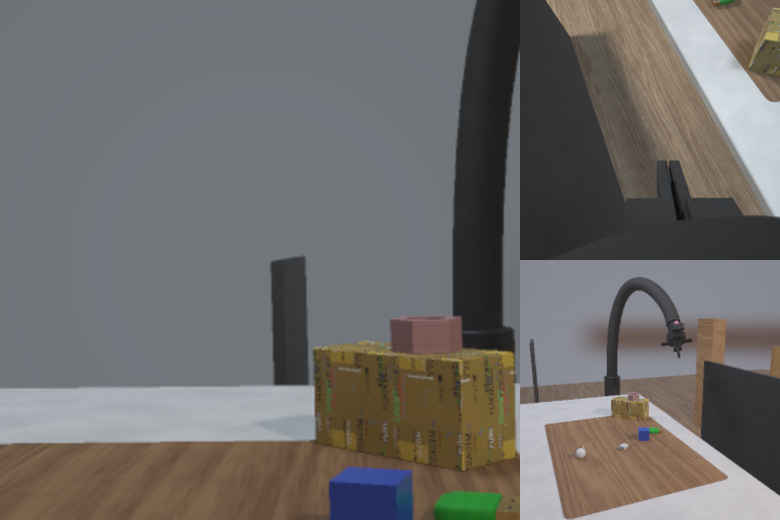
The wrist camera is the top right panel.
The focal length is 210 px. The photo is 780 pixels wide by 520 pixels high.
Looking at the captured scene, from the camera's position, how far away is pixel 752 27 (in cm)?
34.1

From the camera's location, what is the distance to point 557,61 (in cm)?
89.3

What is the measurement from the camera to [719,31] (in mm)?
347

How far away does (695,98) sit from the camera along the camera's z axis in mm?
1161

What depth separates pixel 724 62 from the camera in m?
0.33

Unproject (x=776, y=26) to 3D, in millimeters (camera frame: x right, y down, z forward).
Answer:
(156, -128, 262)

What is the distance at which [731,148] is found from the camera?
0.30 meters

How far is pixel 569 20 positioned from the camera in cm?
146.8

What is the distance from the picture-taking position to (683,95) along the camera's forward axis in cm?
117.5

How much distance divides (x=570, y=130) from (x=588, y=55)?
820 mm

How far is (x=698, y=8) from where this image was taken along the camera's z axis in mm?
368

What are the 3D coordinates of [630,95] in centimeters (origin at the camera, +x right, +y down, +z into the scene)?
(-11.8, -20.6, 122.0)

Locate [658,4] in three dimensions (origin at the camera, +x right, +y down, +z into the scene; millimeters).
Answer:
(15, -231, 383)
